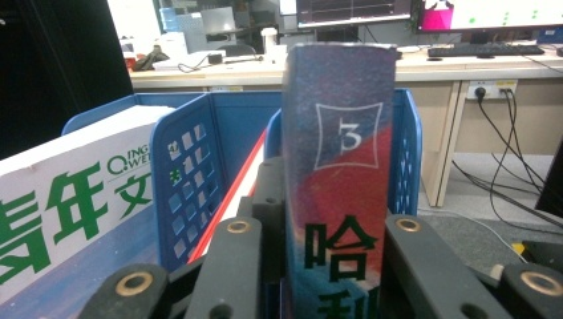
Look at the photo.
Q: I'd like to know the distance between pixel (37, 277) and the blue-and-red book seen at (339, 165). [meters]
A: I'd say 0.227 meters.
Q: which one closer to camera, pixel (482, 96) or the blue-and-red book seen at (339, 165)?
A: The blue-and-red book seen at (339, 165) is the nearer one.
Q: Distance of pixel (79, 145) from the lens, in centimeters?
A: It's about 19.7 centimeters away.
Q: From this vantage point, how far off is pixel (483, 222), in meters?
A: It's 1.401 meters away.
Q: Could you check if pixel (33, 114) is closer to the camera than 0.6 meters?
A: Nope.
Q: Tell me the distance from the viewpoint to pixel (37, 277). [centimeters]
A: 18.8 centimeters from the camera.
